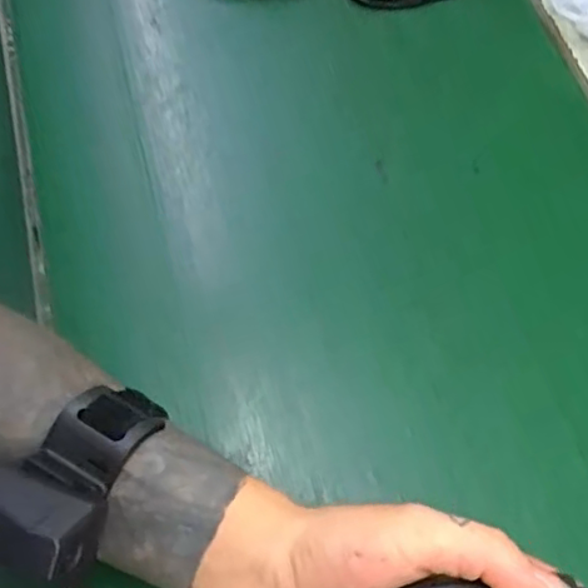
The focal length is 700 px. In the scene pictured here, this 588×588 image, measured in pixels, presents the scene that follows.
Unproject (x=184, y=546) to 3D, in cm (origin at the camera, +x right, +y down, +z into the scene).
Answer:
(-4.4, 10.3, 29.0)

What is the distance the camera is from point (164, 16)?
1.804ft

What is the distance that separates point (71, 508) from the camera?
26.7 centimetres

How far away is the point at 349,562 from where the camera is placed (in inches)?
10.26

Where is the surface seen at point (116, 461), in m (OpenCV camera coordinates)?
(-0.073, 0.070, 0.300)

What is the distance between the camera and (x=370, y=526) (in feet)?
0.87

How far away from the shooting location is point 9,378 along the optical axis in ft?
1.03

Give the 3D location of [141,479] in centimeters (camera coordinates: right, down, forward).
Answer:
(-6.3, 7.8, 29.8)

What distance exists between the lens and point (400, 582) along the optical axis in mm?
259

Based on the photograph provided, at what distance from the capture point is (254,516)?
0.29m

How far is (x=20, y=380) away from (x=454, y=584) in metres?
0.20

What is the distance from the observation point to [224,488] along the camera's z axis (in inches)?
11.65

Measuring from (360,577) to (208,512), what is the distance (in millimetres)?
69

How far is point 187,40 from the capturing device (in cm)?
53.6
